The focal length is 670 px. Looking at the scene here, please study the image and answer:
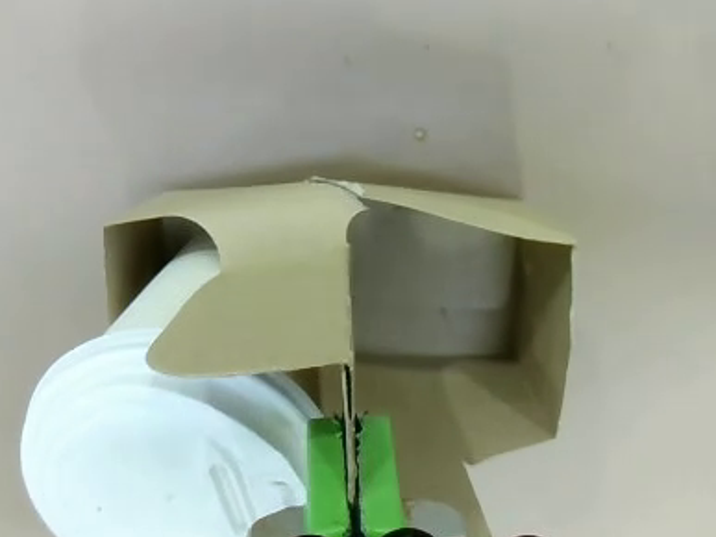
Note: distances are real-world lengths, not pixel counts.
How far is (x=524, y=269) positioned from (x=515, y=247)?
0.013 metres

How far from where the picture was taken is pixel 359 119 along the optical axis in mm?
311

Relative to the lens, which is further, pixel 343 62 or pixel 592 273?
pixel 592 273

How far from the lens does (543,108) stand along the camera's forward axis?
311 millimetres

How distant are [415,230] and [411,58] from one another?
0.082 m

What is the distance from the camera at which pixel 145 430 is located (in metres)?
0.168

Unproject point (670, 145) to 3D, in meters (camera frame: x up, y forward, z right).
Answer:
(0.064, 0.316, 0.161)

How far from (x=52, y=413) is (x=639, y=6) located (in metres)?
0.311

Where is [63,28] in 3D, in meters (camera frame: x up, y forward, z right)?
(0.120, 0.294, -0.142)

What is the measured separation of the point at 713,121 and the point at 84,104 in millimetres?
320

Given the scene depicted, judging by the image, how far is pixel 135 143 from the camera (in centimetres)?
30.9

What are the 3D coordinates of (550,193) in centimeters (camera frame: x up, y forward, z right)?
(3.7, 32.1, 9.5)

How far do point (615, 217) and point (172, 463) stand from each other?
25.0 centimetres

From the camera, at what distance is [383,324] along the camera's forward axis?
336 mm

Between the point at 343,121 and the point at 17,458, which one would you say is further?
the point at 17,458

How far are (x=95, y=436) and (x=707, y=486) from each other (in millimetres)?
366

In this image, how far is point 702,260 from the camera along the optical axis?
332 mm

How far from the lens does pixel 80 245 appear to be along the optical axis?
12.62 inches

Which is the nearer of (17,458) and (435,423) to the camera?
(435,423)

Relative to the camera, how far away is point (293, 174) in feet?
1.035

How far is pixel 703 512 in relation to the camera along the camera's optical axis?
0.374 meters
